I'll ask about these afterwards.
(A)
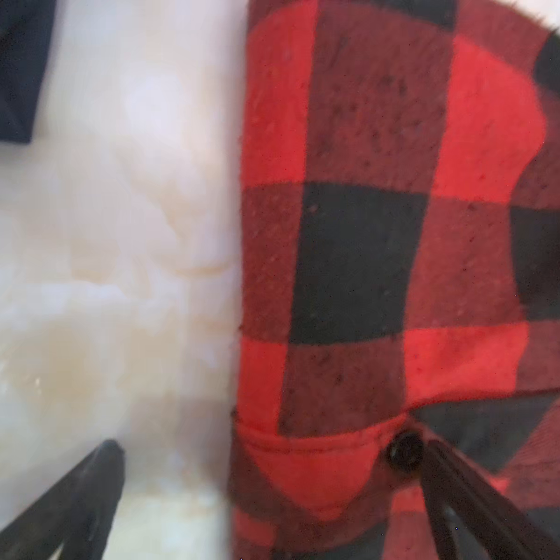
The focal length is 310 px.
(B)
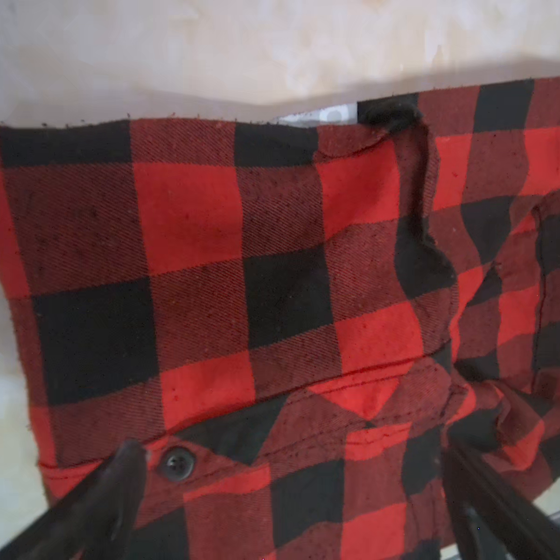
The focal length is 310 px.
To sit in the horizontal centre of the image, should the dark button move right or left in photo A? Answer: Left
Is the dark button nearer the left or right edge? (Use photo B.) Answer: Left
